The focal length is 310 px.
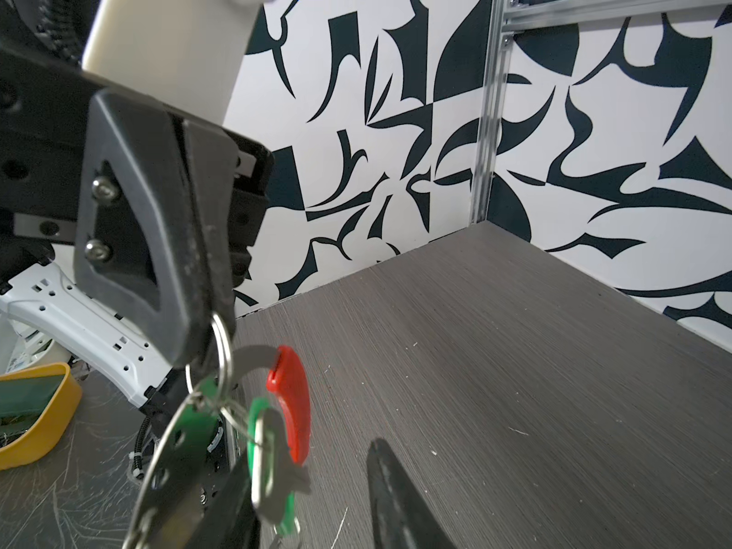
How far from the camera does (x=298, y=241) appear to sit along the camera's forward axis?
72.1 cm

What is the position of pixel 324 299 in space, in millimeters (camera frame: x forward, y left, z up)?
(685, 99, -53)

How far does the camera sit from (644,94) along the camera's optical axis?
0.55 metres

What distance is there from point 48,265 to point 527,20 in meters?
0.86

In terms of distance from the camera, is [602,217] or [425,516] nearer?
[425,516]

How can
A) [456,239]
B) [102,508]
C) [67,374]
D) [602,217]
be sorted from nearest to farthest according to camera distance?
[102,508]
[67,374]
[602,217]
[456,239]

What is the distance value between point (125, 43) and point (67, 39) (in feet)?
0.20

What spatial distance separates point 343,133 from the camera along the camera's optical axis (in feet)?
2.13

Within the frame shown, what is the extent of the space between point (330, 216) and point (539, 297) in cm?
45.3

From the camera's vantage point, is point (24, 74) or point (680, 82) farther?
point (680, 82)

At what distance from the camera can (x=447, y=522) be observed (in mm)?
372

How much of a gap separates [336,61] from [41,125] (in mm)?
600

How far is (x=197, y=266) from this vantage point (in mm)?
69

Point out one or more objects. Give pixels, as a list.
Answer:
- green key (252, 428)

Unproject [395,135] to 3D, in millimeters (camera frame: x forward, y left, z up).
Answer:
(706, -57, 288)

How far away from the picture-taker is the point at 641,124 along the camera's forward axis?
0.56 metres

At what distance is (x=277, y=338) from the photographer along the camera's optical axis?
0.60 m

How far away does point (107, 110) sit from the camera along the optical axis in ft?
0.26
